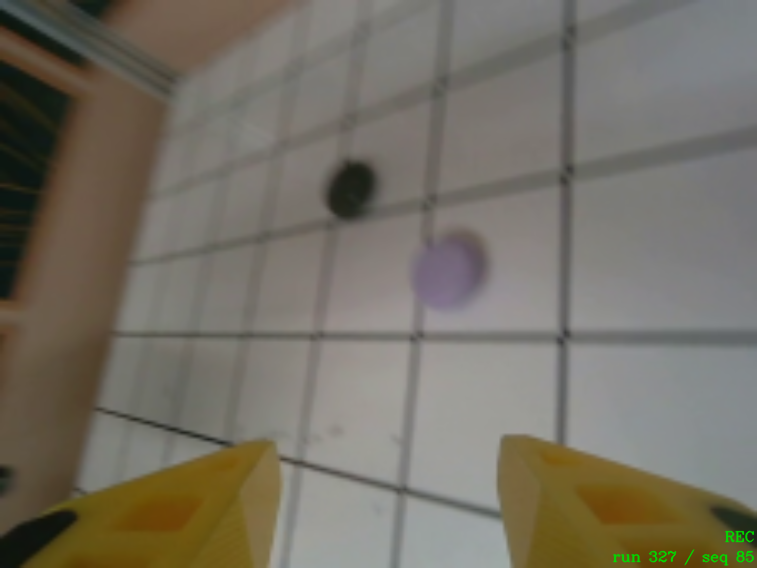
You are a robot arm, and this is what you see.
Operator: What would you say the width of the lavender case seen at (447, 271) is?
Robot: 1.9 inches
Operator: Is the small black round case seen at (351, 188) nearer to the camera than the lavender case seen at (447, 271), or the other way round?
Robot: The lavender case
